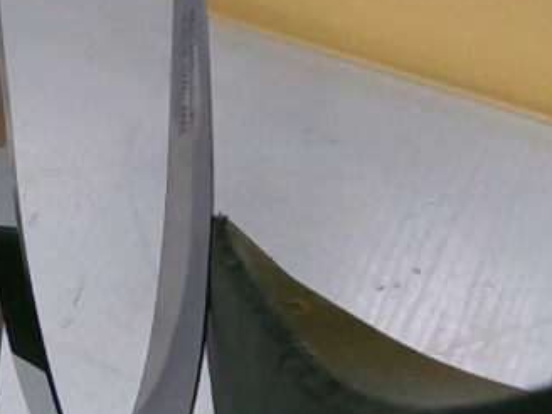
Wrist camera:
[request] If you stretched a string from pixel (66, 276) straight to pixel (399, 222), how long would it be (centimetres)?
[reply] 15.4 centimetres
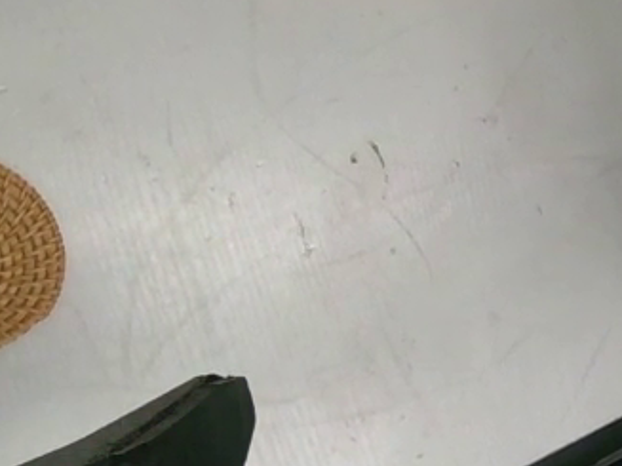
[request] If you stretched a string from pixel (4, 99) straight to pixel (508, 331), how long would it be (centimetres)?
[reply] 32.5 centimetres
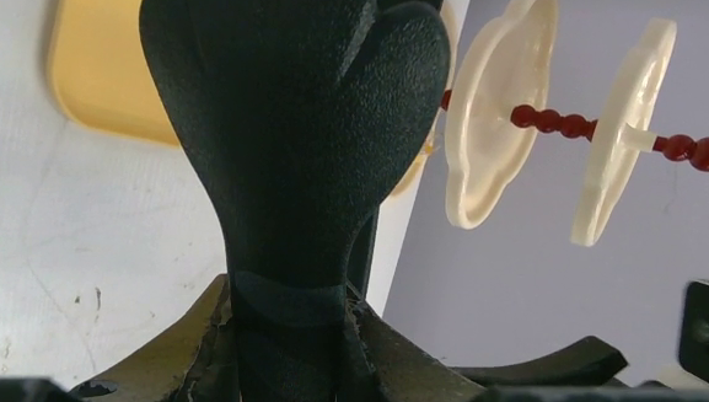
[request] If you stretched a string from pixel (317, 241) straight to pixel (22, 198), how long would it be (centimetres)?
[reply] 27.4 centimetres
